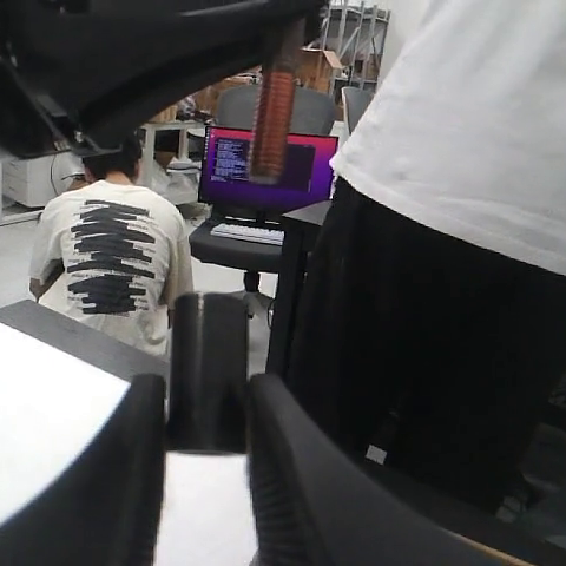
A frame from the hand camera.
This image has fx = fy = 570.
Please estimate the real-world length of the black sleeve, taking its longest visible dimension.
3.2 centimeters

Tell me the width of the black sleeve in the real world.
1.6 centimeters

